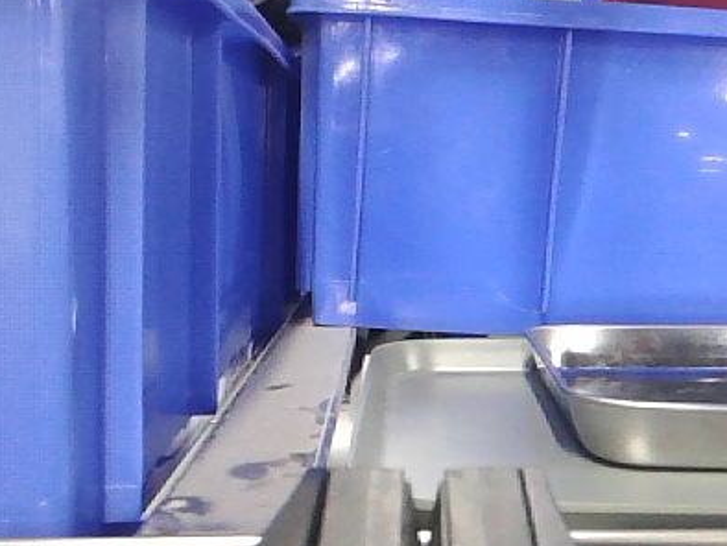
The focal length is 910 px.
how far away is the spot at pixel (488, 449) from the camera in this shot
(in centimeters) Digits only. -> 39.4
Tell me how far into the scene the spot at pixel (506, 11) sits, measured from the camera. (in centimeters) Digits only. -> 44.5
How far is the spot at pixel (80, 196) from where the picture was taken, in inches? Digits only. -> 8.9
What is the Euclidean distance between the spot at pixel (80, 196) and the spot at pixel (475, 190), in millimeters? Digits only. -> 282
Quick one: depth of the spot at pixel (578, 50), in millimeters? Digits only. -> 455
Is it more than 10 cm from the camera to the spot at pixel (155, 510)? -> yes
